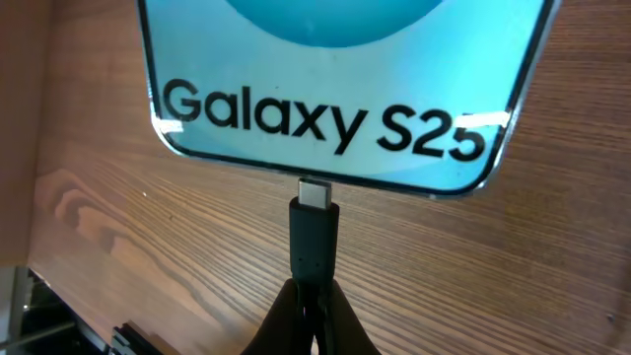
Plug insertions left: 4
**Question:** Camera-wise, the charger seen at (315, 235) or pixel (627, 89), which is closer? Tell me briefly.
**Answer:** It's the charger seen at (315, 235).

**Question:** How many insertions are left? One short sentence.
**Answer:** There are 4 plug insertions left.

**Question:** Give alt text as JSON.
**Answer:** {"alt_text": "A black connector with a metal tip at the edge of a phone marked Galaxy S25, above a wooden surface."}

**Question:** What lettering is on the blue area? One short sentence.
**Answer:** It reads "Galaxy S25" in dark letters.

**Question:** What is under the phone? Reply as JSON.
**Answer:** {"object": "phone", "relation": "on", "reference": "brown wood-grain surface"}

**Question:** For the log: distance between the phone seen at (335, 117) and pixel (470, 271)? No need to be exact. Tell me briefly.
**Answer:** About 9 in, straight-line.

